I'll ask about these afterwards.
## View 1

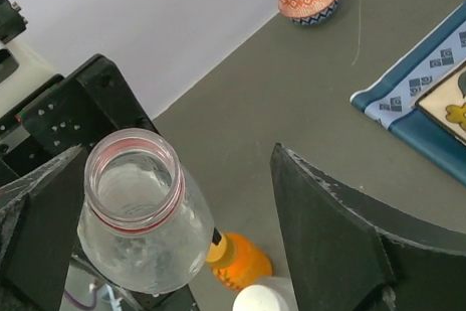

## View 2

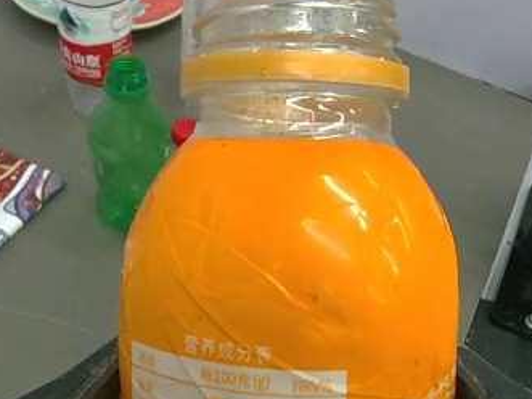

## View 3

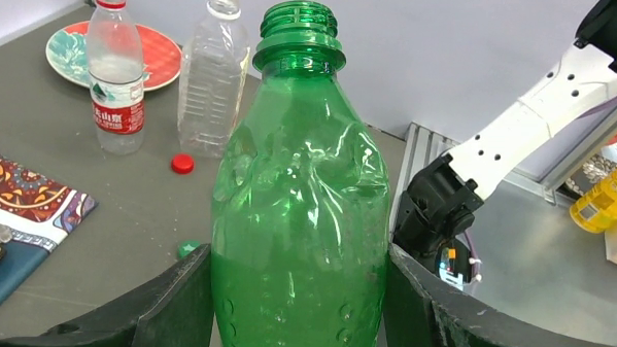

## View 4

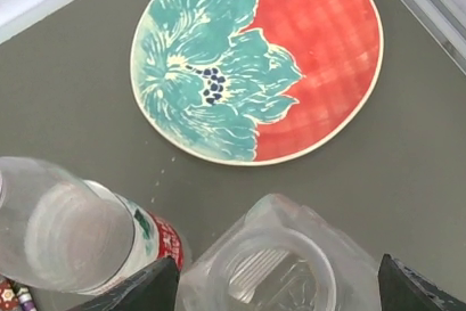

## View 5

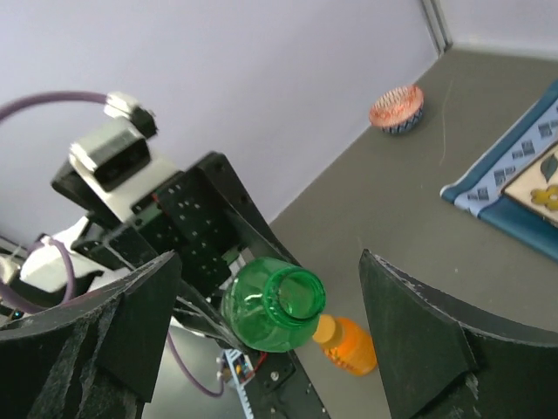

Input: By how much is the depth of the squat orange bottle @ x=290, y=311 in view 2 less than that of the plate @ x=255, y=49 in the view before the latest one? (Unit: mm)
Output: 309
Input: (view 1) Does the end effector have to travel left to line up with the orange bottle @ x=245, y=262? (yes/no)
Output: no
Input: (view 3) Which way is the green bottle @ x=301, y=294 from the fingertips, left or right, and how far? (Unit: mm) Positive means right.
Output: 1
